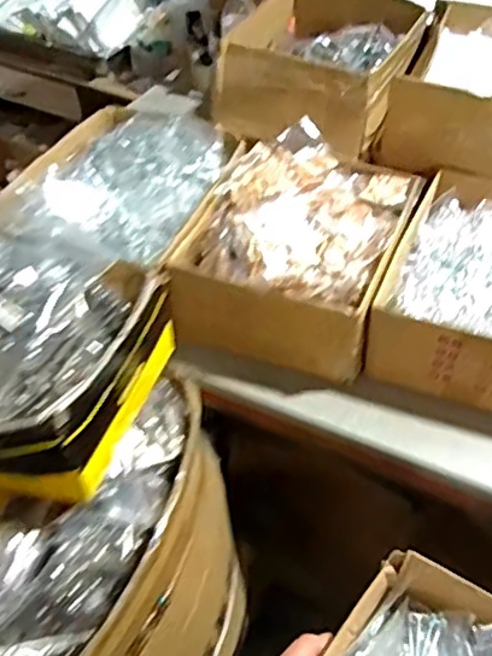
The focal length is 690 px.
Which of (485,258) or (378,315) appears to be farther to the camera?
(485,258)

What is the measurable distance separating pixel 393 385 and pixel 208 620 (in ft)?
1.173

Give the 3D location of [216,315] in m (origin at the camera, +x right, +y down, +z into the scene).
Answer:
(-0.032, -0.014, 0.846)

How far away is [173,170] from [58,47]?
76.2 cm

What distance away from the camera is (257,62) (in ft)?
3.292

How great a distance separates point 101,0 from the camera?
151.7cm

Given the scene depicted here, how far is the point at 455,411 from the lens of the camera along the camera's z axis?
823 mm

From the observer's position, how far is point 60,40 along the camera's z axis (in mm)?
1535

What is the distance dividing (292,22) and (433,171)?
1.462 feet

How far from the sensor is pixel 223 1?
1.263 m

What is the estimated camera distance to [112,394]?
60.7cm

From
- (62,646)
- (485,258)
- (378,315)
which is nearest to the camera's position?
(62,646)

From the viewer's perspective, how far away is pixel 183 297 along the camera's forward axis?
83.2 centimetres

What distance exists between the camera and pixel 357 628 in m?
0.508

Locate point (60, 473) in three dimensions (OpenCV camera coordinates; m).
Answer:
(-0.148, 0.120, 0.577)

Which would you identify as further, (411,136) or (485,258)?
(411,136)

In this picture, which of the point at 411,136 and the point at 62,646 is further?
the point at 411,136

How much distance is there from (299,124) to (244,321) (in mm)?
327

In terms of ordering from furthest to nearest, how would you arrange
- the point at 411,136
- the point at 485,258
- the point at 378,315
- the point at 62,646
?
the point at 411,136 > the point at 485,258 > the point at 378,315 > the point at 62,646

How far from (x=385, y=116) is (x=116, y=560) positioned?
702 mm

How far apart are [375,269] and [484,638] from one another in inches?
18.39

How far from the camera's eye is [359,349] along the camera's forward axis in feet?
2.644

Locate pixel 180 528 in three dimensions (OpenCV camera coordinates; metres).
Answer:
(-0.062, 0.198, 0.677)
